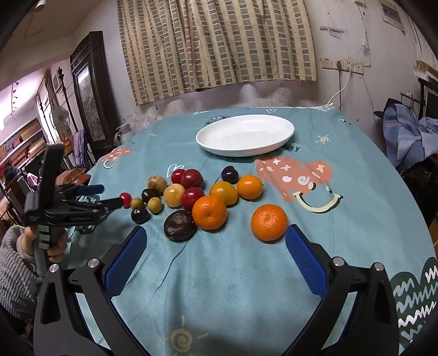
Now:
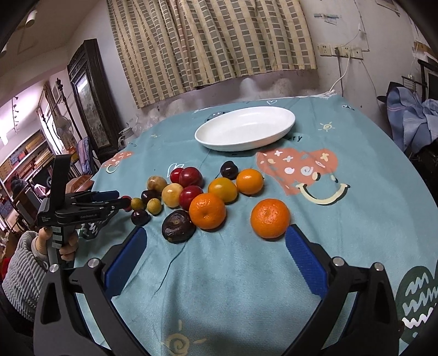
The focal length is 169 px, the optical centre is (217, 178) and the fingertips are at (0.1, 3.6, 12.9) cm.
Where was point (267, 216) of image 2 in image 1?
[267, 219]
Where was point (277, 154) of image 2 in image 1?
[276, 163]
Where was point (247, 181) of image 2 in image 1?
[248, 187]
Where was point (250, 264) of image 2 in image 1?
[250, 263]
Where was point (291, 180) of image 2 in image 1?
[289, 188]
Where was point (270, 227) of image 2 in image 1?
[269, 230]
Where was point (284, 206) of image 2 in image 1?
[282, 211]
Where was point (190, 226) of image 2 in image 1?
[191, 226]
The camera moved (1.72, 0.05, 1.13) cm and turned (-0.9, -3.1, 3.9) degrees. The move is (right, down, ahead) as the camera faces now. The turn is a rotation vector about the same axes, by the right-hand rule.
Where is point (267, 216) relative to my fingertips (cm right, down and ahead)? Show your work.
Same point in image 1: (267, 219)
Lens distortion: small
With the camera's turn undone = (267, 219) rotated by (0.9, 3.1, -3.9) degrees = (280, 213)
Disparity in x = 280 - 267 = 13 px
Pixels from centre = 280 - 217 = 63 px
Depth = (focal length * move right - pixels from centre * move ahead) / disparity = (169 * 1.72 - 63 * 1.13) / 13 = (290.68 - 71.19) / 13 = 219.49 / 13 = 16.9 cm
Right of the camera ~ 5.3 cm
Down from the camera ~ 3.9 cm
From the fingertips = (right, down, depth) - fingertips = (5.3, 3.9, 16.9) - (0.1, 3.6, 12.9) = (5.2, 0.3, 4.0) cm
Would closing now pinch that exact spot? no
